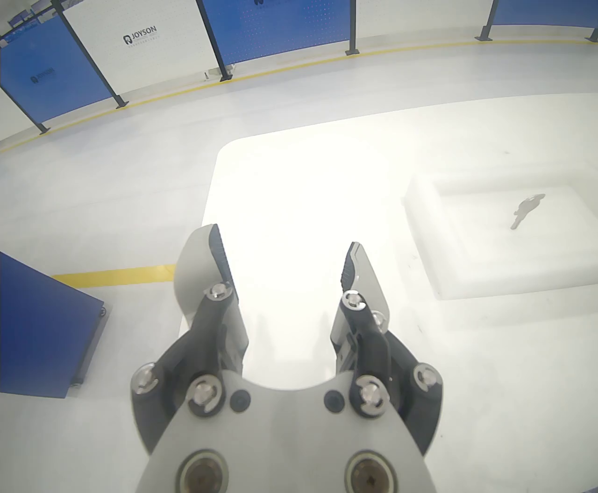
camera to the spot at pixel 140,79 distance pls
Estimated at 2.57 meters.
Which is nearer to the camera, would you say: the spot at pixel 213,80 or the spot at pixel 381,265?
That's the spot at pixel 381,265.
The spot at pixel 381,265 is how far from the spot at pixel 433,55?
Estimated: 2.96 meters.
What is the Euclidean distance between the spot at pixel 123,209 and the spot at pixel 269,214?
Looks like 1.72 meters.
What is the depth separation between the spot at pixel 123,209 and the spot at pixel 433,55, the farther of the two?
0.50 meters behind.
How far back from the lens is the spot at pixel 399,186?
Approximately 0.34 meters.
How far would I have to move to get from the spot at pixel 213,80 to the spot at pixel 399,186 in a straight line?
Roughly 3.18 meters in a straight line.
Please tell me the depth of the spot at pixel 269,214 as seen from the camera.
Close to 0.36 meters.
